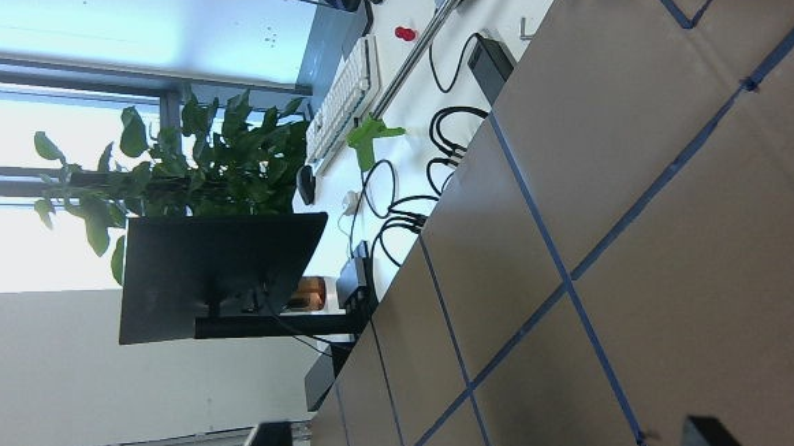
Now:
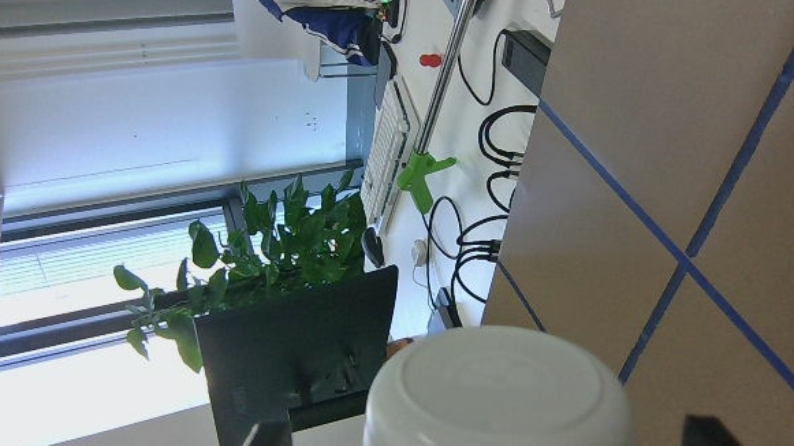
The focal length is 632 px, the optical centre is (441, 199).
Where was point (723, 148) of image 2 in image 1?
[618, 204]
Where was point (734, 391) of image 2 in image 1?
[576, 391]
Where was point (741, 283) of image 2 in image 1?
[603, 311]
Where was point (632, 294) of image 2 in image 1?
[521, 295]
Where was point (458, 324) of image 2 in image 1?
[369, 278]
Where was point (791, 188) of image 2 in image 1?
[656, 250]
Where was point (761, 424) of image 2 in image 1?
[589, 421]
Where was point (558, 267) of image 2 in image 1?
[468, 256]
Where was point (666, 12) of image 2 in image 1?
[605, 81]
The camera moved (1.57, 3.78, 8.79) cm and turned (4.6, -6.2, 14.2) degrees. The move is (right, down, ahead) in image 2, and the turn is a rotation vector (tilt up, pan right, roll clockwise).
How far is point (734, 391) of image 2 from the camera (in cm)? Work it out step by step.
Same point in image 1: (576, 391)
Lens distortion: small
Corrected for the turn = (576, 391) rotated by (-4.6, 6.2, -14.2) degrees = (706, 404)
Disparity in x = 706 - 734 = -28 px
Pixels from centre = 706 - 441 = 265 px
Depth = (focal length * move right - pixels from centre * move ahead) / disparity = (632 * 1.57 - 265 * 8.79) / (-28) = (992.24 - 2329.35) / (-28) = -1337.11 / (-28) = 47.8 cm
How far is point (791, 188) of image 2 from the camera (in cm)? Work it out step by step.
Same point in image 1: (656, 250)
Lens distortion: small
Corrected for the turn = (656, 250) rotated by (-4.6, 6.2, -14.2) degrees = (749, 238)
Disparity in y = 238 - 188 = 50 px
Pixels from centre = 238 - 199 = 39 px
Depth = (focal length * move down - pixels from centre * move ahead) / disparity = (632 * 3.78 - 39 * 8.79) / 50 = (2388.96 - 342.81) / 50 = 2046.15 / 50 = 40.9 cm
